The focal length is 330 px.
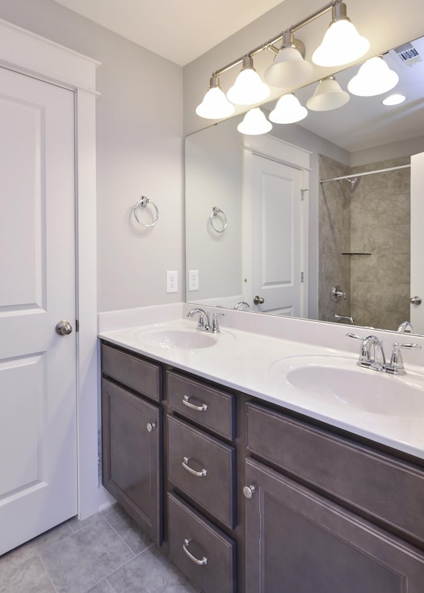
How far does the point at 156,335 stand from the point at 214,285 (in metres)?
0.44

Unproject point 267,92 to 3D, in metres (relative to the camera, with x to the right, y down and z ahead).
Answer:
(0.25, -0.92, 1.49)

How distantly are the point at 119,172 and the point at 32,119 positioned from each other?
16.3 inches

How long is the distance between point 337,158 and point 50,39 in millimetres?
1310

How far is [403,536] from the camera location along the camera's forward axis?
64 centimetres

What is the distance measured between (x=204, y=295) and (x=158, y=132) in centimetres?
94

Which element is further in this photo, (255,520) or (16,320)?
(16,320)

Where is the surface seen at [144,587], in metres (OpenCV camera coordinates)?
(-0.25, 1.09, 1.24)

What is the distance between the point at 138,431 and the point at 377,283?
111cm

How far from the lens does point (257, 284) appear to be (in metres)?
1.65

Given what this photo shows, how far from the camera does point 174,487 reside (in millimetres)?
1205

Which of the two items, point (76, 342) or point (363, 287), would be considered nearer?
point (363, 287)

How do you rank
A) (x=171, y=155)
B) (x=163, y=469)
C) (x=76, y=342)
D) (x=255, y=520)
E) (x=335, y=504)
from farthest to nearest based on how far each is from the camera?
(x=171, y=155) > (x=76, y=342) > (x=163, y=469) > (x=255, y=520) > (x=335, y=504)

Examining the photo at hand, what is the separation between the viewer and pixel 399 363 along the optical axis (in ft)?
3.37

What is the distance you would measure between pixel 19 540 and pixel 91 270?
121cm

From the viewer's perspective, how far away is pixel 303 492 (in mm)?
790

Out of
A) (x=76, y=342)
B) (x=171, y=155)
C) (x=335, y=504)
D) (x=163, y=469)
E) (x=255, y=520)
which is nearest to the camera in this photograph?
(x=335, y=504)

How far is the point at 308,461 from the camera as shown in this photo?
779 mm

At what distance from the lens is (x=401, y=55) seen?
3.70 feet

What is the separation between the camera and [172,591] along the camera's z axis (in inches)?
48.2

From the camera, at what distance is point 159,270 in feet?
6.11

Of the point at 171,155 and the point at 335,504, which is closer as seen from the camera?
the point at 335,504

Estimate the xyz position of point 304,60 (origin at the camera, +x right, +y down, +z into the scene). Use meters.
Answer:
(0.38, -0.96, 1.34)
